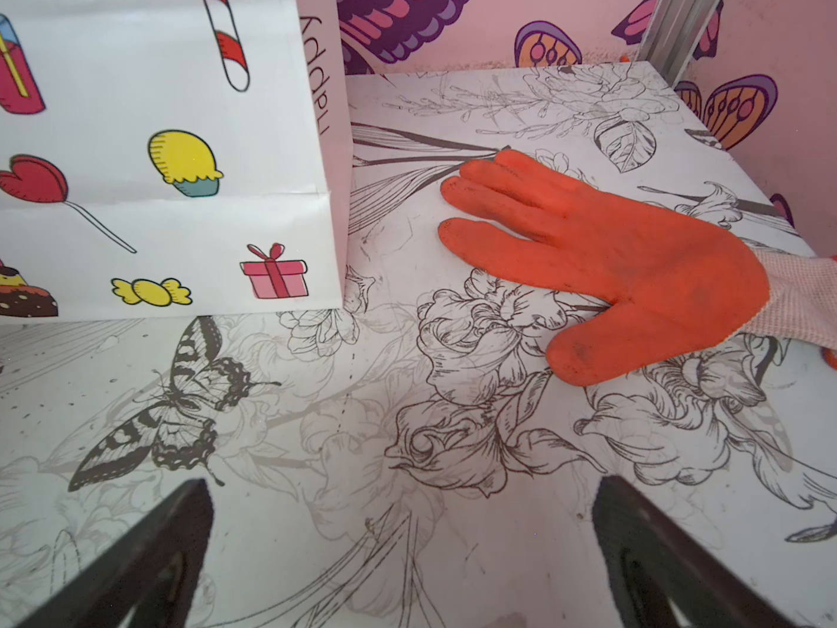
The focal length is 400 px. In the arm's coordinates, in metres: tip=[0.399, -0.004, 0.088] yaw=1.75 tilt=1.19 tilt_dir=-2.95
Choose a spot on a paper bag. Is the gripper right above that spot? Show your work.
Paper bag: at (85, 81)
Spot straight below the gripper: (407, 559)
Offset right in the image ≈ -0.108 m
Offset up in the image ≈ 0.109 m
Image right, in the arm's axes = (cos(yaw), sin(yaw)) = (cos(1.75), sin(1.75)) = (-0.178, 0.984)
Image up, in the arm's axes = (-sin(yaw), cos(yaw)) = (-0.984, -0.178)
Move = offset right × image right + offset up × image up = -0.108 × (-0.178, 0.984) + 0.109 × (-0.984, -0.178) = (-0.088, -0.126) m
Target = tip + move = (0.399, -0.004) + (-0.088, -0.126) = (0.311, -0.130) m
Length of the move = √((-0.088)² + (-0.126)²) = 0.154 m
Lined up (within 0.02 m)? 0.154 ≥ 0.02, so no
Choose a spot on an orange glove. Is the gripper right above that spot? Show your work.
Orange glove: at (680, 278)
Spot straight below the gripper: (407, 559)
Offset right in the image ≈ 0.146 m
Offset up in the image ≈ 0.118 m
Image right, in the arm's axes = (cos(yaw), sin(yaw)) = (cos(1.75), sin(1.75)) = (-0.178, 0.984)
Image up, in the arm's axes = (-sin(yaw), cos(yaw)) = (-0.984, -0.178)
Move = offset right × image right + offset up × image up = 0.146 × (-0.178, 0.984) + 0.118 × (-0.984, -0.178) = (-0.142, 0.123) m
Target = tip + move = (0.399, -0.004) + (-0.142, 0.123) = (0.257, 0.119) m
Length of the move = √((-0.142)² + 0.123²) = 0.188 m
Lined up (within 0.02 m)? 0.188 ≥ 0.02, so no
